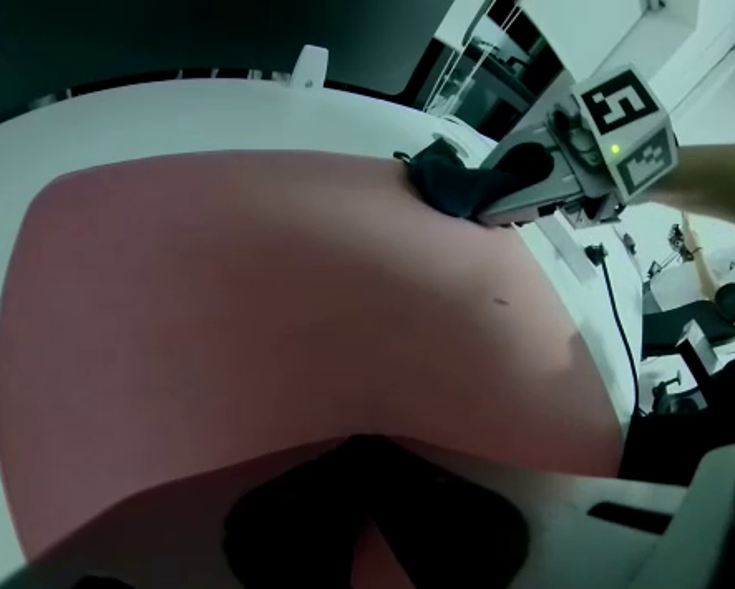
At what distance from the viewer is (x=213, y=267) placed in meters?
0.12

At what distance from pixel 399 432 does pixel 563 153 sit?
26.5 cm

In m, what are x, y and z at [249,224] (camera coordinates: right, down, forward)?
(-0.068, -0.042, 0.137)

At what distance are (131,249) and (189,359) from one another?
70mm

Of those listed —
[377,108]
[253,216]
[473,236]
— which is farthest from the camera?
[377,108]

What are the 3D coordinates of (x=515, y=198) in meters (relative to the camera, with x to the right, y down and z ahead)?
(0.134, -0.090, 0.206)

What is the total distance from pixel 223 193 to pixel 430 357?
16.3 centimetres

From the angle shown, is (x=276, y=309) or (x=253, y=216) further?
(x=253, y=216)

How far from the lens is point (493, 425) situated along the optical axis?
0.13 meters

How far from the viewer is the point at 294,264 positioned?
136mm

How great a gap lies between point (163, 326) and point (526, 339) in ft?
0.80

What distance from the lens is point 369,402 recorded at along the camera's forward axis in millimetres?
113

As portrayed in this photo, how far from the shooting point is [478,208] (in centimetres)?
23.0

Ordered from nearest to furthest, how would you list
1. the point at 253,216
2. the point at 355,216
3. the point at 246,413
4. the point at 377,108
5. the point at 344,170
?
1. the point at 246,413
2. the point at 253,216
3. the point at 355,216
4. the point at 344,170
5. the point at 377,108

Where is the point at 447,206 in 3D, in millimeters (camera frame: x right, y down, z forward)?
(73, -82, 222)

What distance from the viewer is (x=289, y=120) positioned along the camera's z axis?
0.718ft

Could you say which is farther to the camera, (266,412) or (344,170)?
(344,170)

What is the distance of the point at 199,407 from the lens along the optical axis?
0.275 ft

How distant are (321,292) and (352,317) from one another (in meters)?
0.02

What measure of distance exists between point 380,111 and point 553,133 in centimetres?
23.3

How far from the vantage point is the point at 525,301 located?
0.21 metres

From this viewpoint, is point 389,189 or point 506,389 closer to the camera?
point 506,389

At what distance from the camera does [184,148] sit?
150 mm
